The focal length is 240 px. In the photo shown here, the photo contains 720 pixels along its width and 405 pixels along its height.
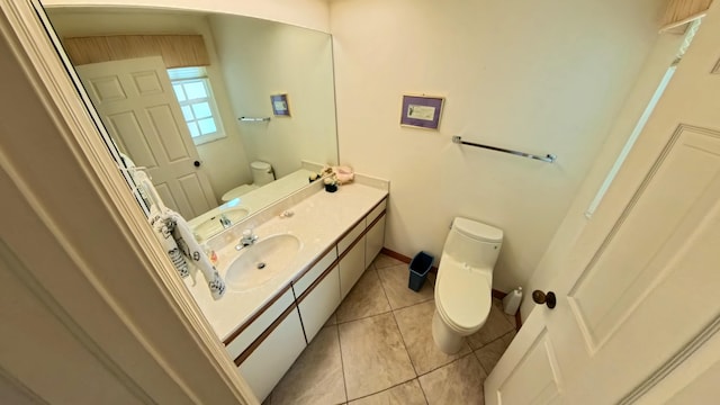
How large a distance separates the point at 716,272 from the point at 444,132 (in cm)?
134

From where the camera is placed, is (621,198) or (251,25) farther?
(251,25)

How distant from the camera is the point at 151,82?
1.02 metres

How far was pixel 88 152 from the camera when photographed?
31 centimetres

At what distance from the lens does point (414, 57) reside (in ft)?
4.94

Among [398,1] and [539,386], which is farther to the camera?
[398,1]

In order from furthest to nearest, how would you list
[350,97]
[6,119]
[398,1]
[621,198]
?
[350,97]
[398,1]
[621,198]
[6,119]

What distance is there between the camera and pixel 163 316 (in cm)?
43

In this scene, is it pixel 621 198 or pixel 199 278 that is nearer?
pixel 621 198

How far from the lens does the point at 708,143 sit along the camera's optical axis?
45 cm

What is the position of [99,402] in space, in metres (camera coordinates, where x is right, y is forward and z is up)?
(-0.41, 0.37, -0.32)

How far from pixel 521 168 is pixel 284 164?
164 centimetres

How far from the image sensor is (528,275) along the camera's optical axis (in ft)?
5.78

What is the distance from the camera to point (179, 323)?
46 cm

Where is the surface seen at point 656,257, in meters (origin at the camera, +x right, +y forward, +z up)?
(0.64, 0.51, -0.12)

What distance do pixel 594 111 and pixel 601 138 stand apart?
0.15 metres

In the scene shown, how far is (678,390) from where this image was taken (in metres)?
0.43

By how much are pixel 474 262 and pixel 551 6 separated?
1496 millimetres

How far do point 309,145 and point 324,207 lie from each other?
556 millimetres

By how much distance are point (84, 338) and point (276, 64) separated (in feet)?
5.58

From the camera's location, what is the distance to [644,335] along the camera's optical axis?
0.50 meters

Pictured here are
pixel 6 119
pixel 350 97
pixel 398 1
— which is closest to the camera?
pixel 6 119

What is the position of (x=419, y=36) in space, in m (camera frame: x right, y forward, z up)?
(0.36, 1.45, 1.01)
